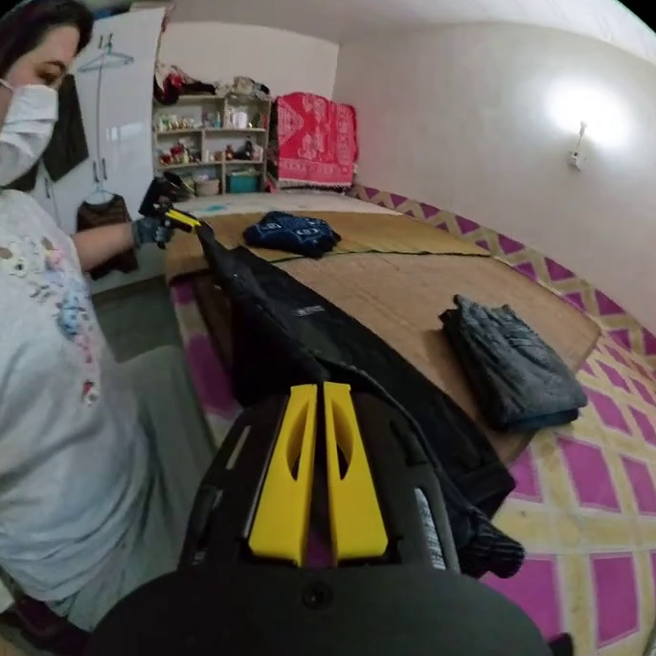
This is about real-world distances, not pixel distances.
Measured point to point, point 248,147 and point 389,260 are 100.0 in apart.
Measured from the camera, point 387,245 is 50.7 in away.
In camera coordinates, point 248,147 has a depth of 102.9 in.
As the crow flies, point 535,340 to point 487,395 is 11.3 in.
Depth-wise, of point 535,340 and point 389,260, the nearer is point 535,340.
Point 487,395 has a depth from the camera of 17.3 in.
